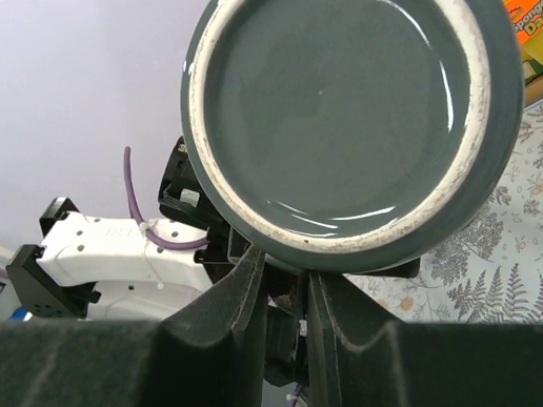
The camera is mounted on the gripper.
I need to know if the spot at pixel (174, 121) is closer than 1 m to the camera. Yes
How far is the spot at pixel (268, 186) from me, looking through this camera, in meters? 0.098 m
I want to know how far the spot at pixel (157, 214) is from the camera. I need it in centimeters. 79.2 cm
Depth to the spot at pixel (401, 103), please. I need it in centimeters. 8.5 cm
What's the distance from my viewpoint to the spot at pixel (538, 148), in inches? 17.3 in
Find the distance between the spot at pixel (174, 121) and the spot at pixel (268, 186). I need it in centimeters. 67.3 cm
